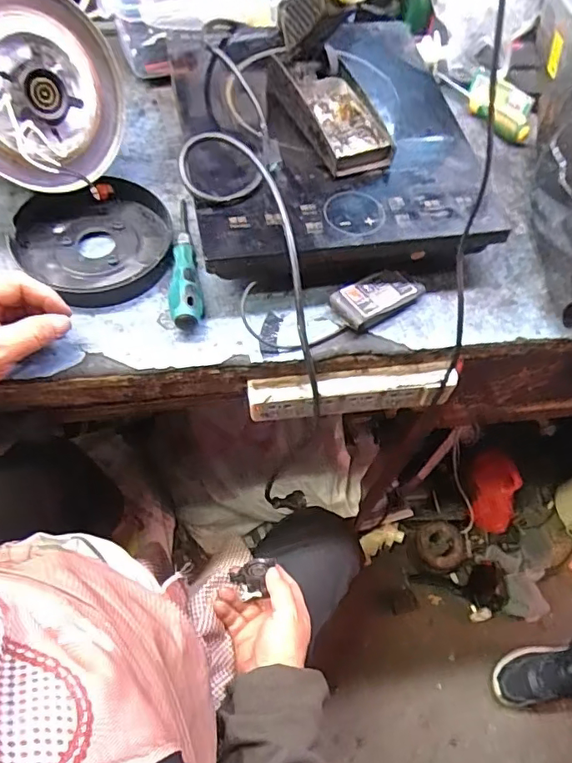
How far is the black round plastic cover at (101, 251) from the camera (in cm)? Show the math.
Edge pixels: (9, 243), (173, 243)
Actual span ≈ 16.3 cm
Apparent span = 173 - 9 = 164 px
Focal length ≈ 530 px
Distance from the camera = focal length * actual span / apparent span = 530 * 16.3 / 164 = 52.7 cm
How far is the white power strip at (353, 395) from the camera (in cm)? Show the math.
Edge pixels: (247, 402), (457, 382)
Actual span ≈ 21.8 cm
Apparent span = sqrt((457 - 247)^2 + (402 - 382)^2) = 211 px
Distance from the camera = focal length * actual span / apparent span = 530 * 21.8 / 211 = 54.8 cm
